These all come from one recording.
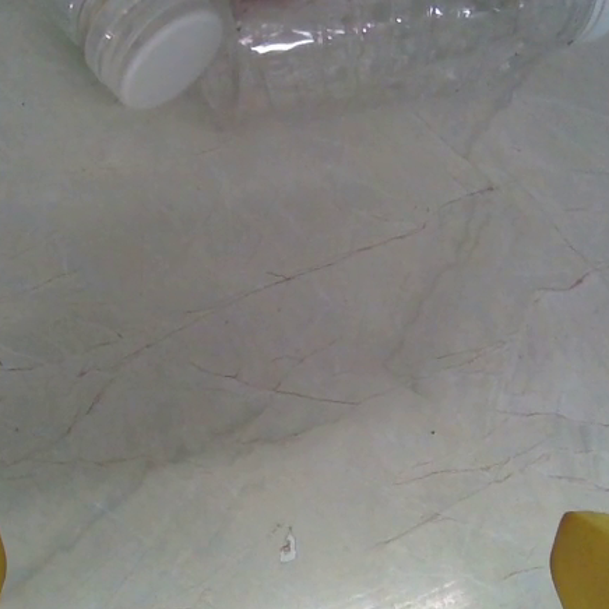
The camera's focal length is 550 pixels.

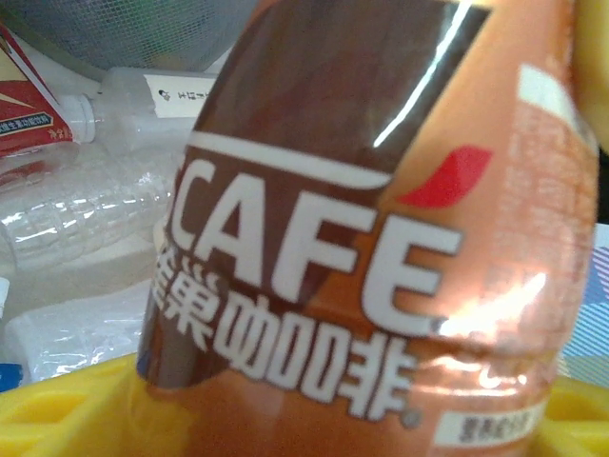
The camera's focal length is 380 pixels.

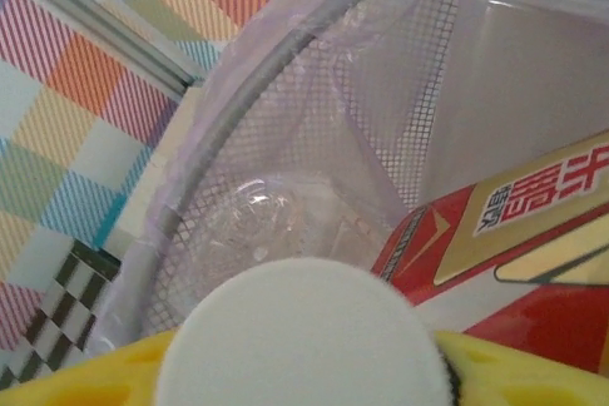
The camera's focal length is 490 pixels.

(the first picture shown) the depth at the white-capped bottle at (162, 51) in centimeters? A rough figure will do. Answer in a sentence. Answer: The camera is 15 cm from the white-capped bottle at (162, 51).
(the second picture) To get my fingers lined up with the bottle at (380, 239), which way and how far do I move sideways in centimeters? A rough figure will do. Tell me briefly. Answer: Close to 1 cm to the right.
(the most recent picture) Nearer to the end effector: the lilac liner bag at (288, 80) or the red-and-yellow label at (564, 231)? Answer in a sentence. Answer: The red-and-yellow label is the closer one.
